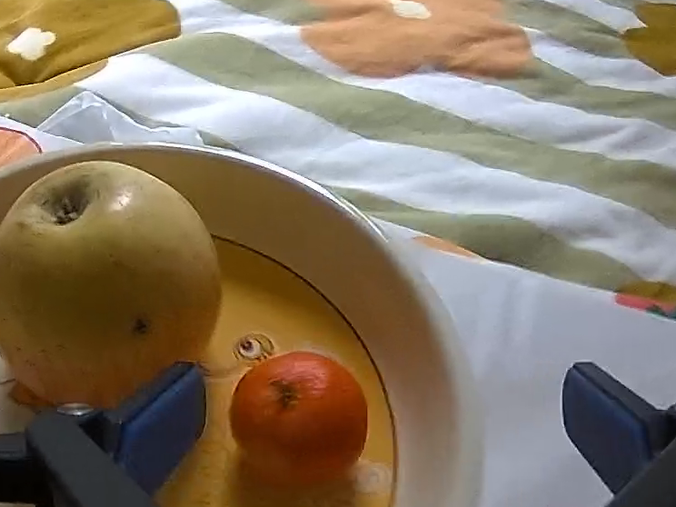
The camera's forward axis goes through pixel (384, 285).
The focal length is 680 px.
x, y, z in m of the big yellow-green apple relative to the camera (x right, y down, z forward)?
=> (-0.070, 0.019, 0.163)
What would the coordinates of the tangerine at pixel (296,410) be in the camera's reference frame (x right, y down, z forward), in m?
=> (-0.022, 0.052, 0.176)
